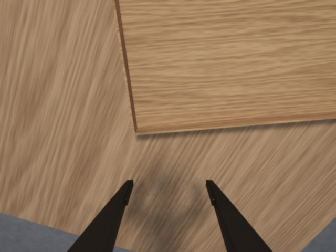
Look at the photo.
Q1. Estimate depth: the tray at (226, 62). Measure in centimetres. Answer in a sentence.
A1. That's 18 cm.

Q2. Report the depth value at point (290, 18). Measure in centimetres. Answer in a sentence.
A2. Its depth is about 17 cm.

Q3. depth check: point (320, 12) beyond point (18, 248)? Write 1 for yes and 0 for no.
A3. 0

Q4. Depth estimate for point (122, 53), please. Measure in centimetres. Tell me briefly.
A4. Maybe 16 cm.

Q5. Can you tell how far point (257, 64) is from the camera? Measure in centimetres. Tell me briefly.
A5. 18 cm from the camera.

